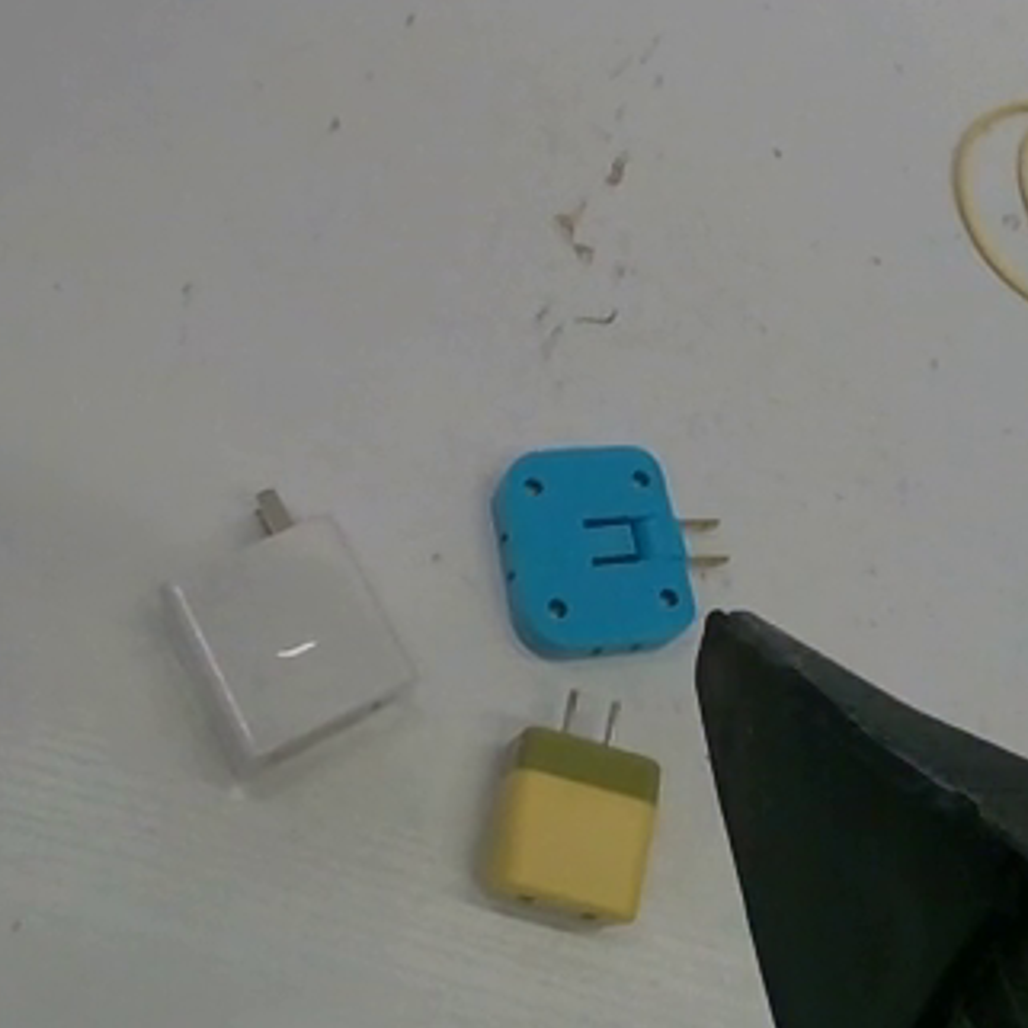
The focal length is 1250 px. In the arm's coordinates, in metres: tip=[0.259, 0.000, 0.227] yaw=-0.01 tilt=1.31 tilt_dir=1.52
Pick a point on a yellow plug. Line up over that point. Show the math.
Yellow plug: at (571, 821)
Going straight down, the gripper lands at: (260, 871)
Offset right in the picture ~ 0.082 m
Offset up in the picture ~ 0.010 m
Picture right, in the arm's axes = (cos(yaw), sin(yaw)) = (cos(-0.01), sin(-0.01)) = (1.000, -0.010)
Picture up, in the arm's axes = (-sin(yaw), cos(yaw)) = (0.010, 1.000)
Move = offset right * picture right + offset up * picture up = 0.082 * (1.000, -0.010) + 0.010 * (0.010, 1.000) = (0.082, 0.009) m
Goal = tip + move = (0.259, 0.000) + (0.082, 0.009) = (0.341, 0.009) m
Length of the move = sqrt(0.082**2 + 0.009**2) = 0.082 m
Lined up already (within 0.02 m)? 0.082 >= 0.02, so no
